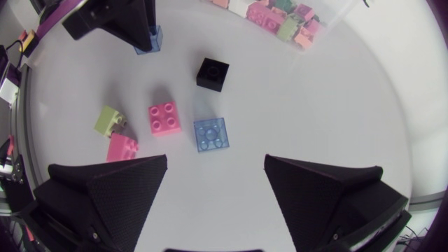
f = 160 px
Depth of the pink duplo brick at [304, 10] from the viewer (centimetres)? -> 16
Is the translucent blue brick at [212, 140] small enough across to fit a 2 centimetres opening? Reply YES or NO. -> NO
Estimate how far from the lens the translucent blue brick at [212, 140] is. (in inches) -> 6
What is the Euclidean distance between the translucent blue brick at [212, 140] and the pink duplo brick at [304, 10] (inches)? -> 9
